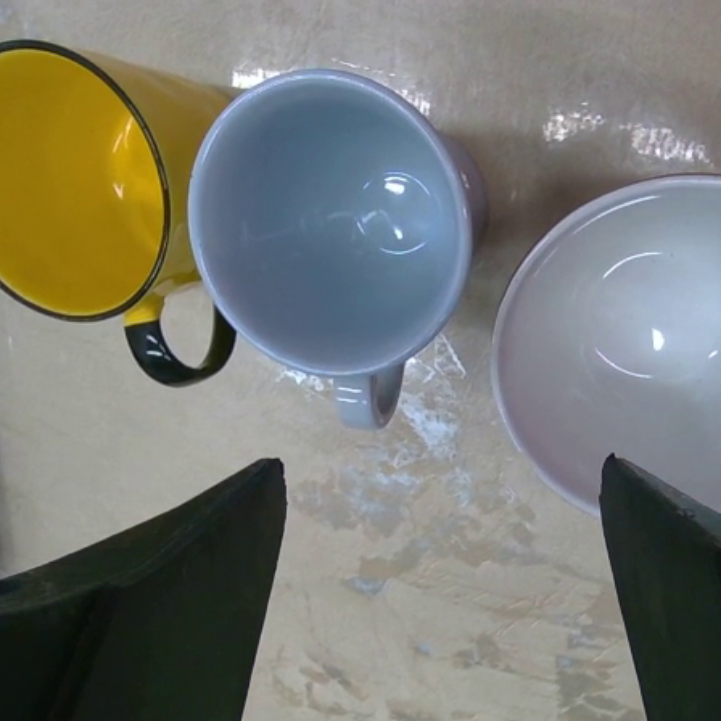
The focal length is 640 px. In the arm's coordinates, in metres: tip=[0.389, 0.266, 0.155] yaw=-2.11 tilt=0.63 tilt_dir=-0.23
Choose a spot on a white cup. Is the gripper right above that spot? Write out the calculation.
White cup: pixel (689, 345)
Where the gripper would land: (513, 351)
Offset right in the picture: about 0.071 m
Offset up in the picture: about 0.008 m
Picture right, in the arm's axes = (cos(yaw), sin(yaw)) = (cos(-2.11), sin(-2.11)) = (-0.513, -0.858)
Picture up, in the arm's axes = (-sin(yaw), cos(yaw)) = (0.858, -0.513)
Move = offset right * picture right + offset up * picture up = 0.071 * (-0.513, -0.858) + 0.008 * (0.858, -0.513) = (-0.030, -0.065) m
Target = tip + move = (0.389, 0.266) + (-0.030, -0.065) = (0.359, 0.201) m
Distance to move = sqrt((-0.030)^2 + (-0.065)^2) = 0.072 m
Lined up (within 0.02 m)? 0.072 >= 0.02, so no
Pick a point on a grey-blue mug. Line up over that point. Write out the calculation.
Grey-blue mug: pixel (330, 218)
Where the gripper would land: (513, 351)
Offset right in the picture: about -0.065 m
Offset up in the picture: about 0.057 m
Picture right, in the arm's axes = (cos(yaw), sin(yaw)) = (cos(-2.11), sin(-2.11)) = (-0.513, -0.858)
Picture up, in the arm's axes = (-sin(yaw), cos(yaw)) = (0.858, -0.513)
Move = offset right * picture right + offset up * picture up = -0.065 * (-0.513, -0.858) + 0.057 * (0.858, -0.513) = (0.082, 0.027) m
Target = tip + move = (0.389, 0.266) + (0.082, 0.027) = (0.471, 0.293) m
Distance to move = sqrt(0.082^2 + 0.027^2) = 0.086 m
Lined up to begin with (within 0.02 m)? 0.086 >= 0.02, so no
